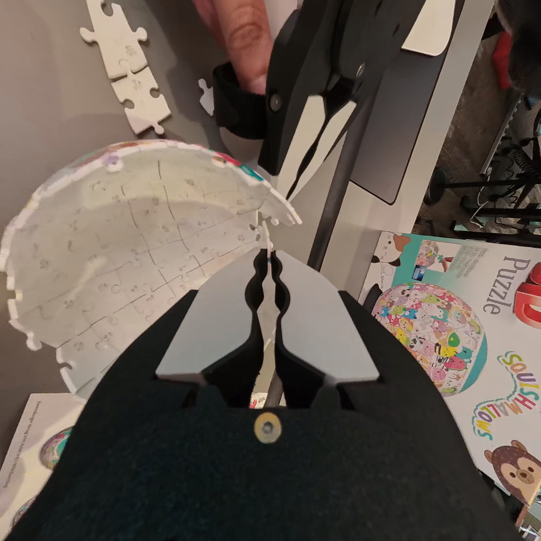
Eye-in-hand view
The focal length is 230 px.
The spot at 32,374 nearer to the lens than the puzzle ball at pixel 117,243?
Nope.
I need the actual distance from the spot at 354,138 to the puzzle ball at pixel 117,243, not the on-screen one. Report lengths in millimeters.
244
Checking: how far is the spot at 201,239 from my camera right now in millimeters?
162
Report the point-to-point distance between the spot at 536,199 and the spot at 201,239. Report lengths in millimeters.
4117
Could you work out the distance between the spot at 394,163 and the spot at 32,374 in millimeters?
398
Where along the depth axis is the spot at 354,138, counting from the camera in millimeters?
242
